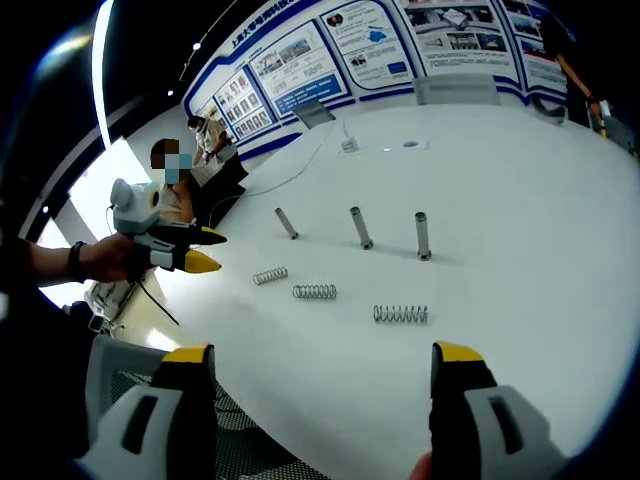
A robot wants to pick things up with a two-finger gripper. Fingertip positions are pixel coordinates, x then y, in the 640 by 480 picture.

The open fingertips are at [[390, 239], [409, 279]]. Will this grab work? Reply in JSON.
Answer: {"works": false, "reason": "misses"}

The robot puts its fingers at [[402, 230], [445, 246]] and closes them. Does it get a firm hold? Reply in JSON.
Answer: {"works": true}

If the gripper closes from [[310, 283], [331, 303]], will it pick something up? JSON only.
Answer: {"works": false, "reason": "slips"}

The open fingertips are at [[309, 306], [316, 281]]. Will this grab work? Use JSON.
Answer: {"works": true}

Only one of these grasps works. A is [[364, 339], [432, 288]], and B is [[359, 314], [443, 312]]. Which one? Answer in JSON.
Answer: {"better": "B", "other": "slips"}

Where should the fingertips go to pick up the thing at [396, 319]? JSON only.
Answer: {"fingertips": [[367, 314], [434, 314]]}

